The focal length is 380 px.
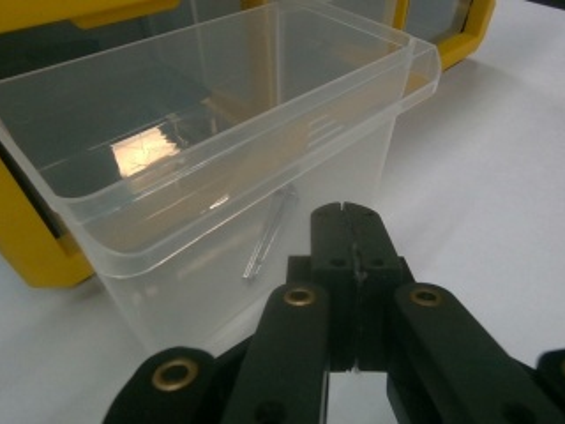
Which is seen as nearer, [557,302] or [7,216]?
[7,216]

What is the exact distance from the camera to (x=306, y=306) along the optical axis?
71mm

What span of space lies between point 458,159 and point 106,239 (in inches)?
9.13

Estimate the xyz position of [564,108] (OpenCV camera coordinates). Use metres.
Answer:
(0.227, -0.083, 0.294)

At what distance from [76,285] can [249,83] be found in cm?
12.2

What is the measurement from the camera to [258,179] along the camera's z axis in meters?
0.10

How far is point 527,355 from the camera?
155 millimetres

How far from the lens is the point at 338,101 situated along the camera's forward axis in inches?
4.04

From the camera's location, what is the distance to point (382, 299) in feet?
0.26

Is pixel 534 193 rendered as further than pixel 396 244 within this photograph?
Yes

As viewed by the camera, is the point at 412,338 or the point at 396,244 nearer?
the point at 412,338

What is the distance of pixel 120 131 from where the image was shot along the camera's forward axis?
0.508ft

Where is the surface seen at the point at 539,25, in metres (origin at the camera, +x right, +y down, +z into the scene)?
(0.295, -0.214, 0.420)

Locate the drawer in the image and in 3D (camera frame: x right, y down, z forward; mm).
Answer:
[221,151], at (-13, -13, 84)

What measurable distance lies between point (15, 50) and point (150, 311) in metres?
0.10

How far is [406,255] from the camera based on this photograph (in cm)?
19.1

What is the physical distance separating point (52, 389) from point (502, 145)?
0.941 feet

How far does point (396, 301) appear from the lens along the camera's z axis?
70 mm
